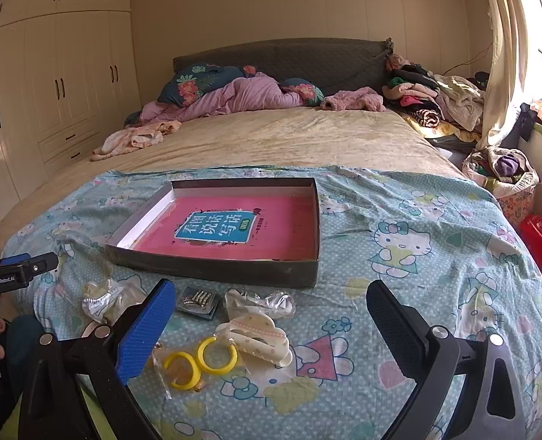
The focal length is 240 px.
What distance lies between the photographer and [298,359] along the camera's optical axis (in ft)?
0.633

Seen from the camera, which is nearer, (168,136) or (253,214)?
(253,214)

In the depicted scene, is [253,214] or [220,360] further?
[253,214]

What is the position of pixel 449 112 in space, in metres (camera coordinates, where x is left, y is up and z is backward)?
(-1.238, 0.740, -1.145)

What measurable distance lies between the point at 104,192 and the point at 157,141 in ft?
1.863

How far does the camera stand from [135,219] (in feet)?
1.176

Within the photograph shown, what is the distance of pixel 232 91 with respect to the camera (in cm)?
142.9

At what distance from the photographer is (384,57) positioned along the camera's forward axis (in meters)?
1.492

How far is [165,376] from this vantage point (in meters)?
0.178

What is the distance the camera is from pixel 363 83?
165.8 cm

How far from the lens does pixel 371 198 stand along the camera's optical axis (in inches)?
16.32

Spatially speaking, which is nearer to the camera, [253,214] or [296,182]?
[253,214]

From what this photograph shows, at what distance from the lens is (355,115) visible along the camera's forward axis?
1167 mm

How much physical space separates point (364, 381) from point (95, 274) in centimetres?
39.1

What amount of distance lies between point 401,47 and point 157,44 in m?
2.683

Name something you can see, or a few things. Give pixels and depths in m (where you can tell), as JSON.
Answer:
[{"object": "red bag", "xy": [539, 239]}, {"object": "plastic bag", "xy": [260, 300], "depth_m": 0.231}, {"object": "small dark case", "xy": [197, 302], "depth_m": 0.241}, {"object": "headboard", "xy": [273, 62], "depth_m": 1.765}]

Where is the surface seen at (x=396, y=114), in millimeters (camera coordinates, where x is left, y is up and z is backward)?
(-812, 679, -1246)

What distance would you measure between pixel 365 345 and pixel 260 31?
8.317ft
